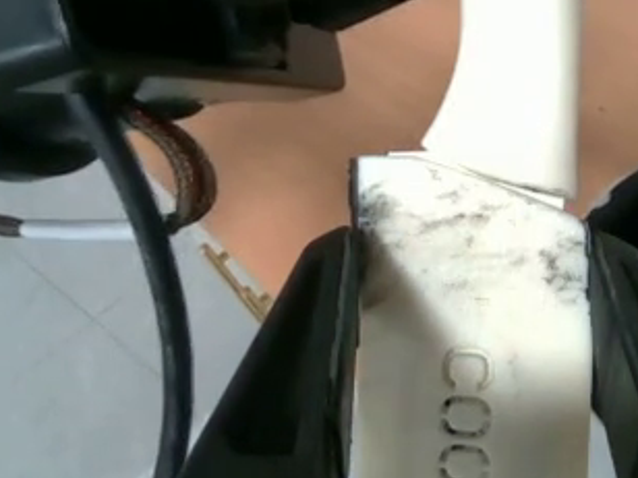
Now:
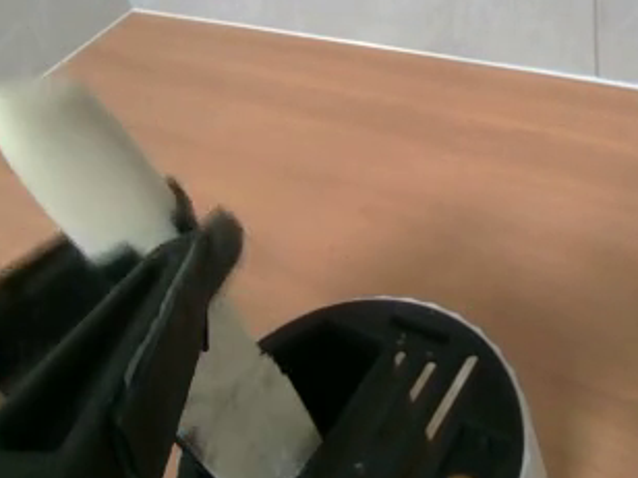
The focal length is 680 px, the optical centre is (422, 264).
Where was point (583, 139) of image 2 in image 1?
out of view
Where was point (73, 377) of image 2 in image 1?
on the gripper
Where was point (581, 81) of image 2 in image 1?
out of view
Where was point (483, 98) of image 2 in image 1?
out of view
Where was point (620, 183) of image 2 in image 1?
out of view
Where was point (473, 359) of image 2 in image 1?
out of view
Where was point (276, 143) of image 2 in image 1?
out of view
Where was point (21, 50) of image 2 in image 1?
out of view
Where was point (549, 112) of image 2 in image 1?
out of view
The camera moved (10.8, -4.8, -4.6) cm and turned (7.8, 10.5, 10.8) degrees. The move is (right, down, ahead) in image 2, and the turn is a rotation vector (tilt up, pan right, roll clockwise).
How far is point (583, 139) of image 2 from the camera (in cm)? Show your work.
In image 1: out of view, so can't triangulate
Depth ≈ 69.2 cm
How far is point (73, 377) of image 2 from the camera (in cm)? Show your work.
In image 1: it moves with the camera, so can't triangulate
Depth ≈ 8.5 cm
